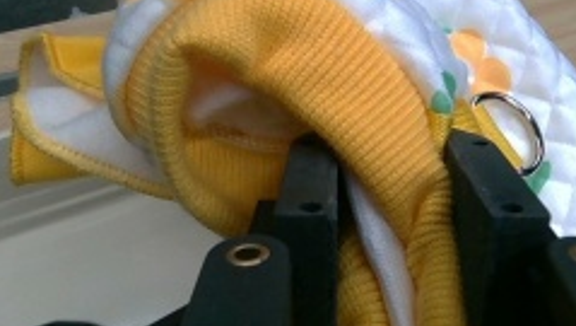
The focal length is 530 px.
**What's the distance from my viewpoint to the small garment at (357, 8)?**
The depth at the small garment at (357, 8) is 9.2 cm.

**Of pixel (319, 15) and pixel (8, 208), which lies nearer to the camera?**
In the depth comparison of pixel (319, 15) and pixel (8, 208), the closer one is pixel (319, 15).

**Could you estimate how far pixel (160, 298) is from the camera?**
The depth of pixel (160, 298) is 28.9 cm.

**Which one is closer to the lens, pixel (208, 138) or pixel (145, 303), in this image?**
Looking at pixel (208, 138) and pixel (145, 303), what sits nearer the lens is pixel (208, 138).

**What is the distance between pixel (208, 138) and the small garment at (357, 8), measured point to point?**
A string stretched from pixel (208, 138) to the small garment at (357, 8) would measure 3.8 cm.

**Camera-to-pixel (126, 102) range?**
The depth at pixel (126, 102) is 10.0 cm.

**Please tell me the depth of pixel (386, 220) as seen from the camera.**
The estimated depth of pixel (386, 220) from the camera is 9.2 cm.

